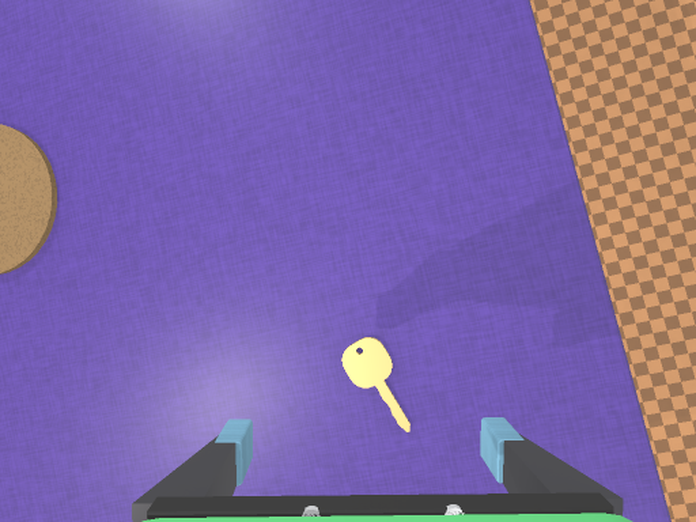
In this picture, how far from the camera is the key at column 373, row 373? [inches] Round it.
8
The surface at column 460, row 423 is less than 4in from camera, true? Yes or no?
No
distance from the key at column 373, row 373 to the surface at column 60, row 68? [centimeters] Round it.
28
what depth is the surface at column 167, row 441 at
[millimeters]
235
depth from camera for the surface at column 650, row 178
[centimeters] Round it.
79
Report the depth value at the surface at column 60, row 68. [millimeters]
248
